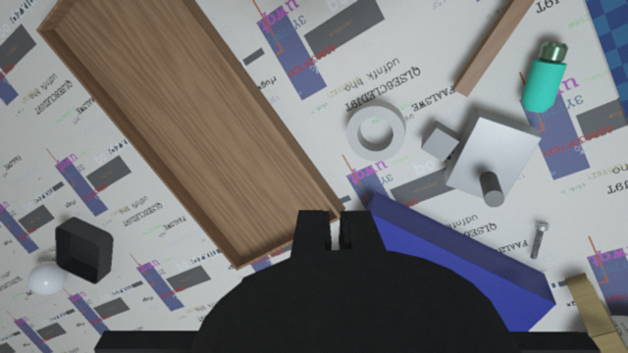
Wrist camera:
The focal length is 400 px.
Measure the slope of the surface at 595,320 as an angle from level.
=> approx. 90°
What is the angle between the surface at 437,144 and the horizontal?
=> approx. 0°
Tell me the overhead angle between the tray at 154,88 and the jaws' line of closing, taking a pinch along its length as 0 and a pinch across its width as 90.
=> approx. 52°
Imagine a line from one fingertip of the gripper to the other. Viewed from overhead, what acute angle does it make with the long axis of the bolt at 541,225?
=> approx. 88°
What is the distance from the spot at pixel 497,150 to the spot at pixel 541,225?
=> approx. 9 centimeters
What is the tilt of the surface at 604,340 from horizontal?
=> approx. 1°
